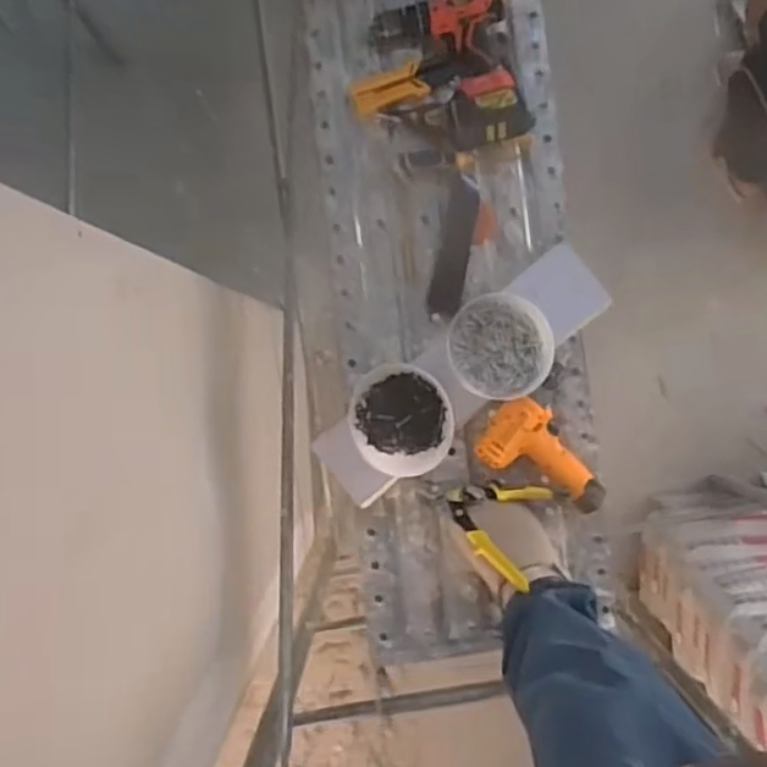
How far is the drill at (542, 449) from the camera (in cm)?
118.5
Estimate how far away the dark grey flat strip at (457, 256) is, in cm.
120.6
